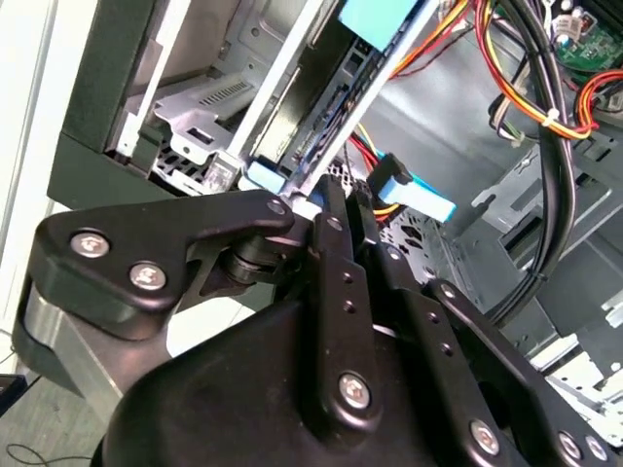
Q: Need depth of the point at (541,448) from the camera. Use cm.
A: 7.9
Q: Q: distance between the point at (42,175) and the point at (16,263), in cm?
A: 12.9
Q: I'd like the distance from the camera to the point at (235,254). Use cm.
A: 10.8
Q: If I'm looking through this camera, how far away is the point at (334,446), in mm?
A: 61
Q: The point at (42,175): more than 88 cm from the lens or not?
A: no
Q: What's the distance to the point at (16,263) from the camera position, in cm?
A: 43.2
